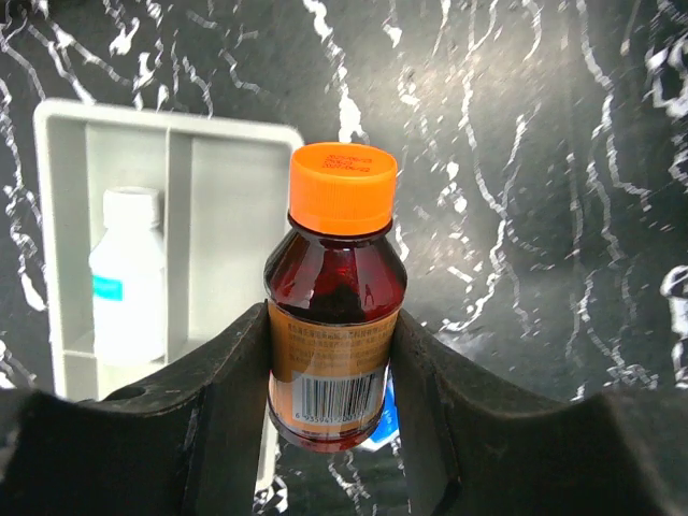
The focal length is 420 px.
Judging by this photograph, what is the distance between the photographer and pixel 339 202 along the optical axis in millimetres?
102

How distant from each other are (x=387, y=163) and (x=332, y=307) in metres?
0.040

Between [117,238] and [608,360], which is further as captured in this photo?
[608,360]

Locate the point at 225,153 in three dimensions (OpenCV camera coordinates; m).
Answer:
(-0.067, -0.065, 0.252)

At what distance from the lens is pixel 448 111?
24.3 cm

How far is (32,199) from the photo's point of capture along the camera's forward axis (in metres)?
0.266

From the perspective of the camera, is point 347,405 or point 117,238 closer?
point 347,405

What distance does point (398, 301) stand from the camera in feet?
0.396

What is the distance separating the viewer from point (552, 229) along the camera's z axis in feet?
0.854

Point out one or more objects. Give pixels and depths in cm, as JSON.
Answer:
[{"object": "white bottle", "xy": [126, 275], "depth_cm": 23.1}, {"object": "grey divided tray", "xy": [226, 214], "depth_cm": 26.3}, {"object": "amber medicine bottle", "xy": [334, 311], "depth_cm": 11.3}]

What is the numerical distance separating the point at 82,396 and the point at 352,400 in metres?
0.248

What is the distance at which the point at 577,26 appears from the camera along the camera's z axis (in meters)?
0.228

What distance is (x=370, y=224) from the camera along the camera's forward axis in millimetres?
107

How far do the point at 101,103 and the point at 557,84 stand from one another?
266 millimetres

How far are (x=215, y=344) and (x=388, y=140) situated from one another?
182 millimetres

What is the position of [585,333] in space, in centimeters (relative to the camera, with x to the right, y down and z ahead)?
(16.6, 4.9, 27.9)

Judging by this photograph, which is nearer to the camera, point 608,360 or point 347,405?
point 347,405

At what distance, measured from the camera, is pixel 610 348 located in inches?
11.06
